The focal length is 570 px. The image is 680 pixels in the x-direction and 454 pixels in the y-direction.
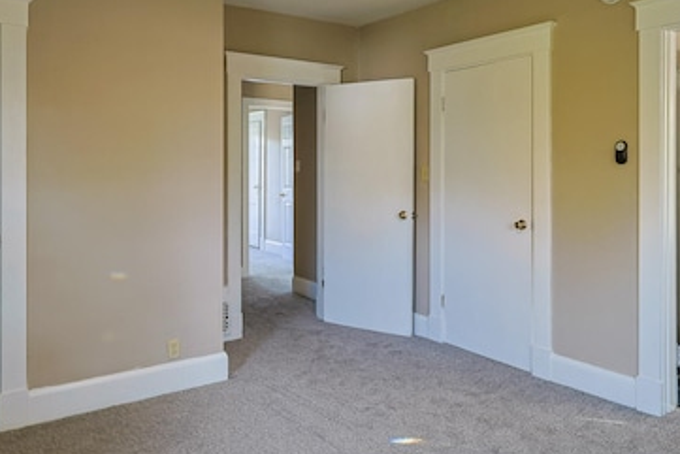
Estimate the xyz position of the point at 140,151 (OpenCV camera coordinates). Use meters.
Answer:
(-1.11, -0.43, 3.15)

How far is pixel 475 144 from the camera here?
393 cm

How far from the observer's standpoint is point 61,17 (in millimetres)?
2844

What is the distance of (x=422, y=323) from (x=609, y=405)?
1.49 m

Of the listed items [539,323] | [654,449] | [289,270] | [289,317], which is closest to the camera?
[654,449]

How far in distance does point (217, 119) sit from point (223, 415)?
1.65m

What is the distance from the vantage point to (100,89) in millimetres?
2987

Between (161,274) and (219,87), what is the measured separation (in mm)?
1144

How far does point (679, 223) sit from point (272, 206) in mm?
6190

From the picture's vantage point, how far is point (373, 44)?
474 centimetres

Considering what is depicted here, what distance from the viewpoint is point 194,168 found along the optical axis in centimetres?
335

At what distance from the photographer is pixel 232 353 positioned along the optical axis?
406 cm

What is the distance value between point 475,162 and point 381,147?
83cm

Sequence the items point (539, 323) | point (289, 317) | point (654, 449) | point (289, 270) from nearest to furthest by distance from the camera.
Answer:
1. point (654, 449)
2. point (539, 323)
3. point (289, 317)
4. point (289, 270)

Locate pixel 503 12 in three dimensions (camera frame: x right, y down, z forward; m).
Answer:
(1.07, -1.41, 3.65)

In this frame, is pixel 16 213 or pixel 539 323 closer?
pixel 16 213

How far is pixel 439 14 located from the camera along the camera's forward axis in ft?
13.5

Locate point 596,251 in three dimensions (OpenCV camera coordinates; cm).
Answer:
(145, 13, 331)

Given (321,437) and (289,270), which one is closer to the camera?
(321,437)

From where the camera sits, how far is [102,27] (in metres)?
2.96

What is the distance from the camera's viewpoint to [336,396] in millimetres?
3306

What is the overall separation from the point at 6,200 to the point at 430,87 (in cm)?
288
